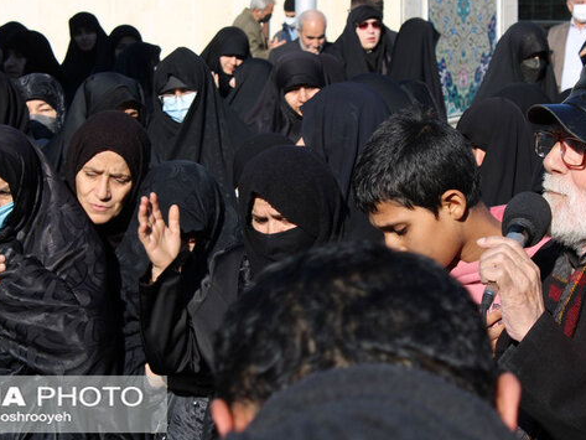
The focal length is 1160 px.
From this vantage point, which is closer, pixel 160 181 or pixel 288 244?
pixel 288 244

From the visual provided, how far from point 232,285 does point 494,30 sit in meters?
8.68

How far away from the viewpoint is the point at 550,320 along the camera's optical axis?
1.98 metres

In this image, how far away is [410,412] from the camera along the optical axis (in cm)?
92

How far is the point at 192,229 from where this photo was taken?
12.2 feet

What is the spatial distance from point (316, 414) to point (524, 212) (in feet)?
4.85

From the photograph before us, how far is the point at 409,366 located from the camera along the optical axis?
1.01m

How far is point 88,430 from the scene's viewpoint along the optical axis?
3.47 meters

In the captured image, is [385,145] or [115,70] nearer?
[385,145]

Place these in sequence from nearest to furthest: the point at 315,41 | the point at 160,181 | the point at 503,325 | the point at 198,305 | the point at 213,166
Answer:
the point at 503,325
the point at 198,305
the point at 160,181
the point at 213,166
the point at 315,41

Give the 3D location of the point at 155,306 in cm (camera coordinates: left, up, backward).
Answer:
(35, -22, -298)

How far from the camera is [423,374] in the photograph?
3.20 feet

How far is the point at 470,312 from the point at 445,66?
9718 millimetres

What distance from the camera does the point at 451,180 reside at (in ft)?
8.51

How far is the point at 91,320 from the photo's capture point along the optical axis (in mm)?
3392

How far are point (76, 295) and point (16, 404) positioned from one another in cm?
36

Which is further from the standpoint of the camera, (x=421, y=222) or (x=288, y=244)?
(x=288, y=244)

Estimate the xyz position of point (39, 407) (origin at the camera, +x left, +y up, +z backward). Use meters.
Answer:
(0.74, -0.54, -3.38)

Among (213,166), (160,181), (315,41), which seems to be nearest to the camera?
(160,181)

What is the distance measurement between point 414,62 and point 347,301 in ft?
25.2

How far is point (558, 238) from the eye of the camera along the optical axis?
2.28 metres

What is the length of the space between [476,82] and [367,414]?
10338 millimetres

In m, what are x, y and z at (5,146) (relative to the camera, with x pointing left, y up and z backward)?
(0.88, 0.22, -3.56)
